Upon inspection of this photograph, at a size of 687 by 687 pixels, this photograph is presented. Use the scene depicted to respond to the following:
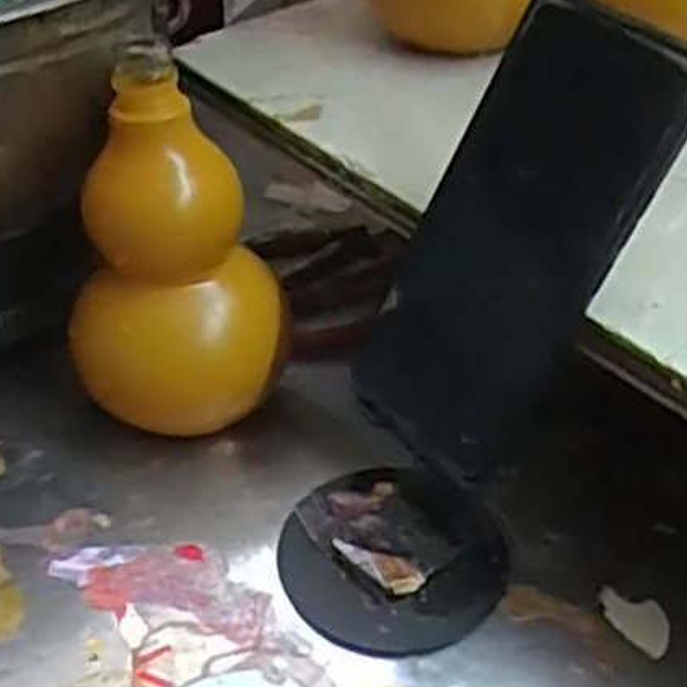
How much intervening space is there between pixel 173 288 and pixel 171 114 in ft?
0.24

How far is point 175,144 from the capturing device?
44.8 centimetres

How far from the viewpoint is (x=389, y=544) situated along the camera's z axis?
444 mm

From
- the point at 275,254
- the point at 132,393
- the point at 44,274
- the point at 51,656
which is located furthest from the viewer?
the point at 275,254

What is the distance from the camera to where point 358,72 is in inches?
20.55

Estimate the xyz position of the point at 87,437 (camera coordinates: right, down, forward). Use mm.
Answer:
(-123, 45, 519)

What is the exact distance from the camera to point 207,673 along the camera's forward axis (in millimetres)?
406

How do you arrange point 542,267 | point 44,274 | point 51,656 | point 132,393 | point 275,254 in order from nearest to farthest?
point 542,267 < point 51,656 < point 132,393 < point 44,274 < point 275,254

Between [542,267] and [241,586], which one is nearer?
[542,267]

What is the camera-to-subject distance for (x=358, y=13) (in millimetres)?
560

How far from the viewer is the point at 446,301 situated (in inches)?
15.67

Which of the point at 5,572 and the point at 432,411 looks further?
the point at 5,572

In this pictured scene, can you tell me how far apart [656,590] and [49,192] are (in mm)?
319

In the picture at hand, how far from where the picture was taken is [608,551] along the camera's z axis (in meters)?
0.45

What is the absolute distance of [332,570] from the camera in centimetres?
43.5

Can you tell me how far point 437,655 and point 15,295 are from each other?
10.53 inches

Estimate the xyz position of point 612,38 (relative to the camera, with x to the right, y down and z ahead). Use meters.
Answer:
(0.086, -0.097, 0.345)

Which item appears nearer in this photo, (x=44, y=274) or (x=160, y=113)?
(x=160, y=113)

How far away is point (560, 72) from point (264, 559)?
222mm

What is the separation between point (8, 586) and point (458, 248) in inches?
8.81

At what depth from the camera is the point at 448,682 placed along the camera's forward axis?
0.41 meters

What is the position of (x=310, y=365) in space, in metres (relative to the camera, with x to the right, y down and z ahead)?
(-0.017, 0.011, 0.550)

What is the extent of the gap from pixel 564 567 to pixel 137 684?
0.572ft
